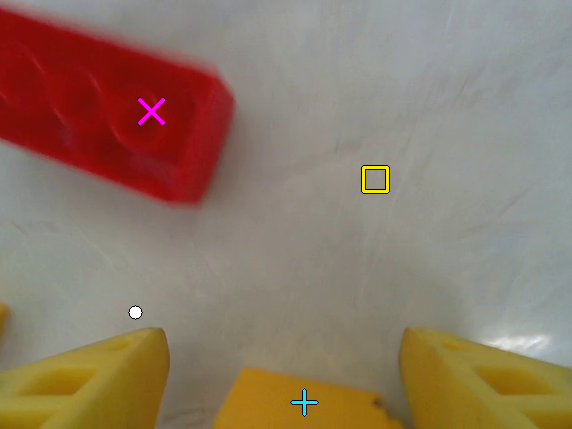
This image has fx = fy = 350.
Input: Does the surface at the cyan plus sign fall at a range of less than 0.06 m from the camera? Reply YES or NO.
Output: NO.
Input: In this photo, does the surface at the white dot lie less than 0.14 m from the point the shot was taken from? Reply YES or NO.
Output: YES.
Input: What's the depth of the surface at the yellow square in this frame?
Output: Measured from the camera, the surface at the yellow square is 0.096 m away.
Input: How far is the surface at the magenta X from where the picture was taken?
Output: The surface at the magenta X sits 0.085 m from the camera.
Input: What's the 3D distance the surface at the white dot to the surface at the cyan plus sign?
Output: The distance from the surface at the white dot to the surface at the cyan plus sign is 0.055 m.
